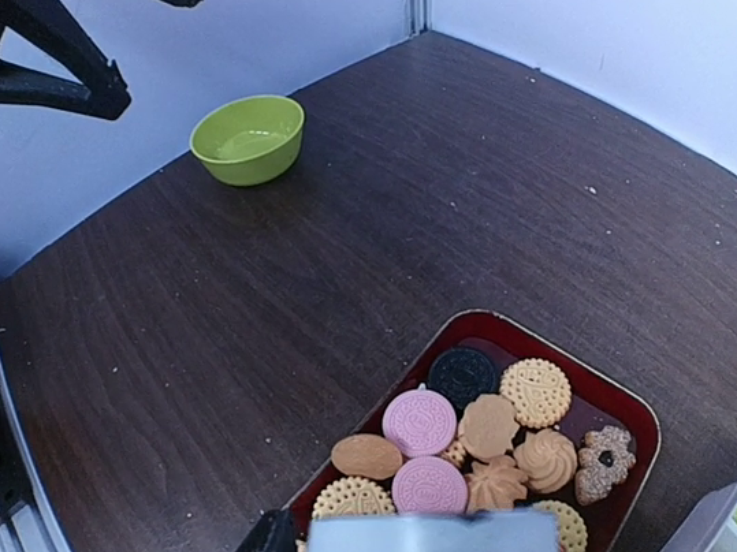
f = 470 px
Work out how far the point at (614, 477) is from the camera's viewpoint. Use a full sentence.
From the viewpoint of this photo, the point at (614, 477) is 0.238 meters away.
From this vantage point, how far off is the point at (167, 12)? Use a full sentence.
In camera coordinates, the point at (167, 12) has a depth of 0.424 meters.
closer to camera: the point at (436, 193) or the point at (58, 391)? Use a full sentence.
In this photo, of the point at (436, 193) and the point at (58, 391), the one closer to the camera is the point at (58, 391).
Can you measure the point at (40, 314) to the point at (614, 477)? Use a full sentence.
distance from the point at (40, 314) to the point at (614, 477) is roughly 0.485 meters
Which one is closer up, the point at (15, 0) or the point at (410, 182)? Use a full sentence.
Checking the point at (15, 0) against the point at (410, 182), the one with less depth is the point at (15, 0).
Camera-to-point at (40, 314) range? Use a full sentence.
The range from the camera to the point at (40, 314) is 0.362 meters.
